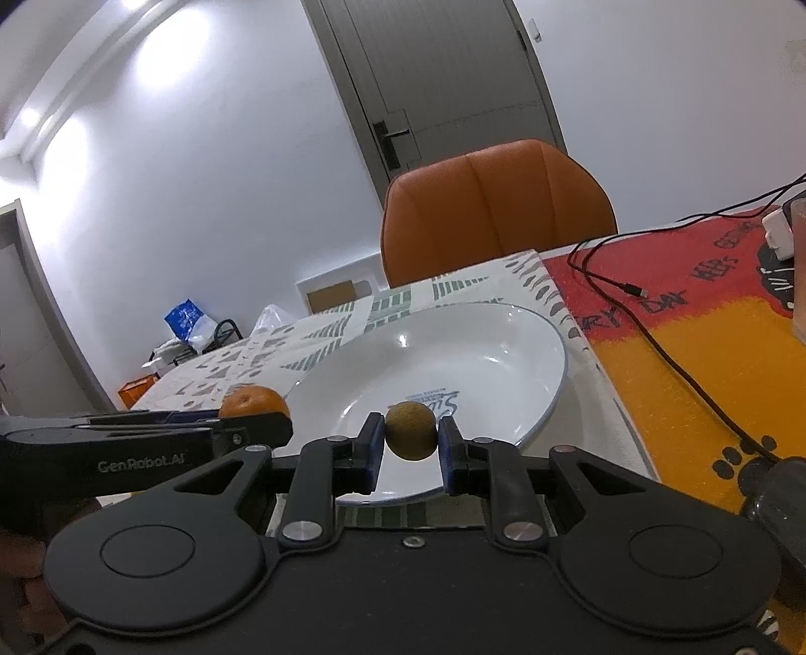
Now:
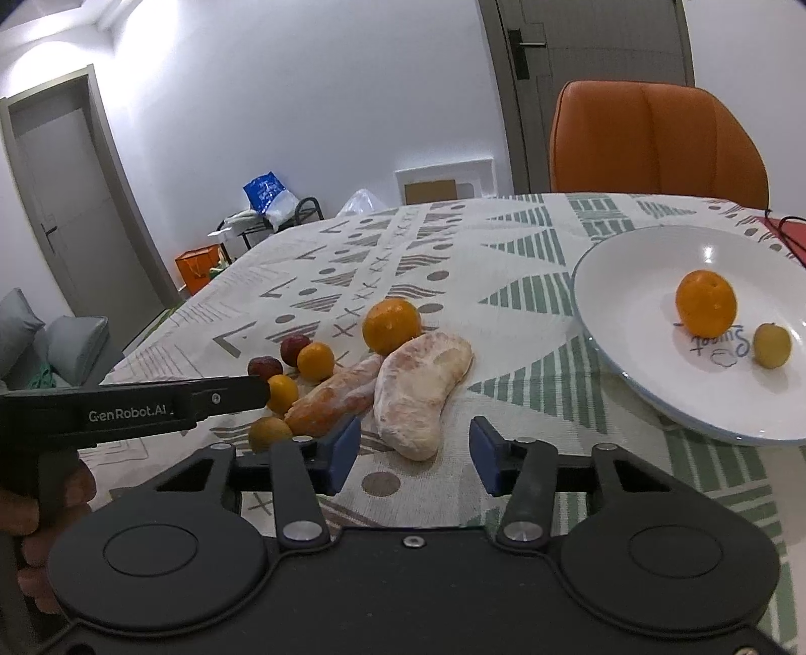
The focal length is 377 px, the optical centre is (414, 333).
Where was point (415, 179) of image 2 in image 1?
[316, 287]
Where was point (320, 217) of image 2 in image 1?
[239, 337]
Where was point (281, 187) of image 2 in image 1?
[199, 313]
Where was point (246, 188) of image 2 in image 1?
[167, 318]
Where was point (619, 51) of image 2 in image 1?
[480, 115]
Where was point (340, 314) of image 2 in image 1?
hidden
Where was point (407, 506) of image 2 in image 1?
hidden
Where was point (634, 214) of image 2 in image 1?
[421, 301]
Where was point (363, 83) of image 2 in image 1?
[254, 203]
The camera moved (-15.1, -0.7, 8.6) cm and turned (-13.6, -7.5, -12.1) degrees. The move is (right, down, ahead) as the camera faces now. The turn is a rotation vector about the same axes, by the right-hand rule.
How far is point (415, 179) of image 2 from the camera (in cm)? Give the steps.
Same point in image 1: (316, 287)
Lens distortion: too large to triangulate
Depth by eye ~ 161.0 cm
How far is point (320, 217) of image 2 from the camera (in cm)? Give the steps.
Same point in image 1: (239, 337)
Lens distortion: too large to triangulate
Depth by eye ~ 186.8 cm
